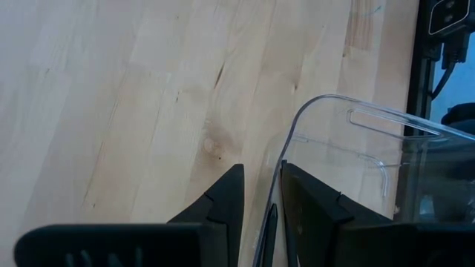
**For the next grasp on the pen seen at <271, 227>, shift left or shift right?**
Right.

**How much further along its pointing direction must the tool tip go to reach the level of the pen seen at <271, 227>?**
Approximately 0.107 m.

